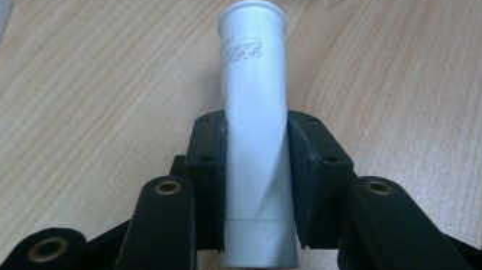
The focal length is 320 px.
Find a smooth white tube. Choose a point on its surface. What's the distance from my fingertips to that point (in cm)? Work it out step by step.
Where the fingertips would meet: pixel (252, 149), depth ≈ 11.4 cm
Smooth white tube: pixel (254, 129), depth ≈ 9.5 cm
Forward = object depth - fingertip depth = 9.5 - 11.4 = -1.9 cm
Right of the fingertips ≈ -0.1 cm
Down from the fingertips ≈ -0.7 cm
Total distance = sqrt(forward^2 + right^2 + down^2) = sqrt((-1.9)^2 + (-0.1)^2 + (-0.7)^2) = 2.0 cm
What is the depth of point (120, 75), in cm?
14.8
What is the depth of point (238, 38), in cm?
11.1
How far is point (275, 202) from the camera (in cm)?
8.8
